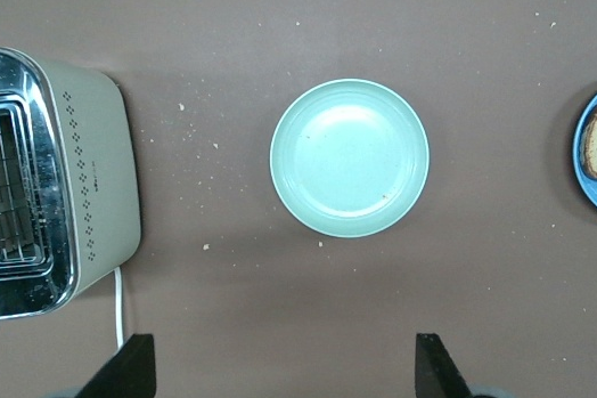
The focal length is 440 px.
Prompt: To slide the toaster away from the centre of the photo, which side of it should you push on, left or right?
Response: Right.

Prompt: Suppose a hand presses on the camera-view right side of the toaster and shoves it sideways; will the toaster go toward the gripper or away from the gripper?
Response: Away from the gripper.

